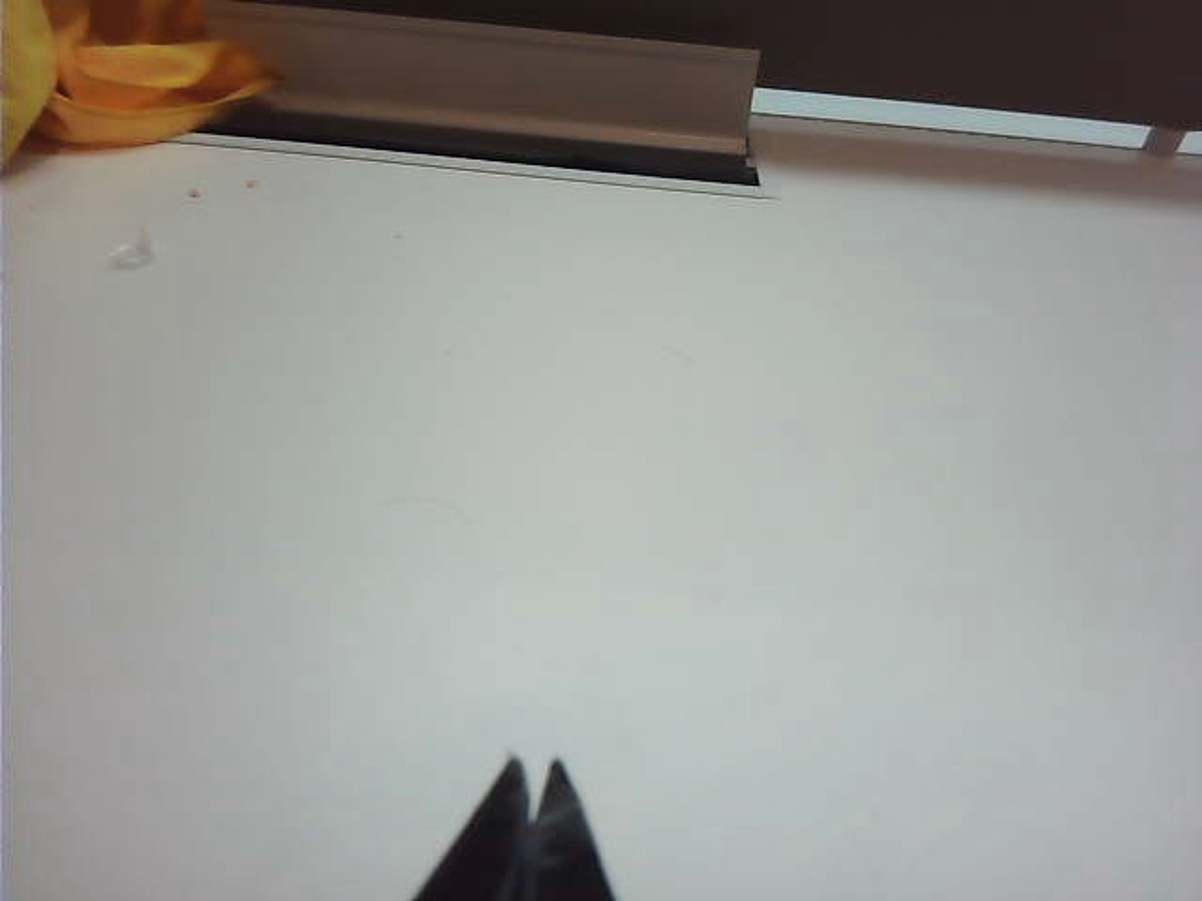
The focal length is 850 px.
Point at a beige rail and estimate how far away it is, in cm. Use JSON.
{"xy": [491, 77], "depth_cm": 57.5}
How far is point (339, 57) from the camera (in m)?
0.569
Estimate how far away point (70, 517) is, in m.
0.270
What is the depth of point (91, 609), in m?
0.244
